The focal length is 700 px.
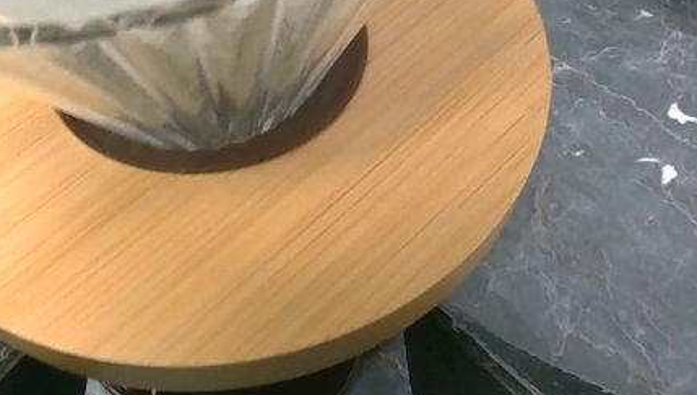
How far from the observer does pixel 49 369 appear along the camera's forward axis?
0.365 ft

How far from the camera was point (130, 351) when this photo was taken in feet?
0.302

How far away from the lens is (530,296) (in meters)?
0.206

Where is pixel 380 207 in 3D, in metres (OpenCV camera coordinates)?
(0.004, 0.002, 0.106)

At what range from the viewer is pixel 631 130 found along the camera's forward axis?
0.240 meters

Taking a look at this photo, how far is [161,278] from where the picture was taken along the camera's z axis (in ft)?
0.323

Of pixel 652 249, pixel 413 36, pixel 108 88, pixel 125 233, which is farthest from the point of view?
pixel 652 249

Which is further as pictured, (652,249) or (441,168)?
(652,249)

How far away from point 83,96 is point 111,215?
0.085 feet

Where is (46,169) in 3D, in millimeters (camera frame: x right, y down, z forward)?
(-48, -5, 107)

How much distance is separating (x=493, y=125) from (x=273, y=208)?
0.037 meters

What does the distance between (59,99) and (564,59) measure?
0.674ft

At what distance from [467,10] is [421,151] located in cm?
3.2

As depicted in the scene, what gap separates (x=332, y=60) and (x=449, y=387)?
5.7 cm

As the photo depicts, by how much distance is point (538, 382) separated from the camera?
0.098m

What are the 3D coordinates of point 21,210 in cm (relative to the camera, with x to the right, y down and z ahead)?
(-5.1, 0.2, 10.3)

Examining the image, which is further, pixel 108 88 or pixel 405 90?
pixel 405 90

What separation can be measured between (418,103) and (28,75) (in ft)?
0.205

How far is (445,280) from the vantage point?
0.103 meters

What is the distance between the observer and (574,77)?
25.2cm

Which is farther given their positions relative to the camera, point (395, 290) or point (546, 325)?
point (546, 325)

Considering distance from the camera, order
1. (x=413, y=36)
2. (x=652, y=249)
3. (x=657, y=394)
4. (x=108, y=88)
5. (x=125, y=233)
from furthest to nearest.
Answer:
(x=652, y=249)
(x=657, y=394)
(x=413, y=36)
(x=125, y=233)
(x=108, y=88)

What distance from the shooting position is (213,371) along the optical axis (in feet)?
0.308
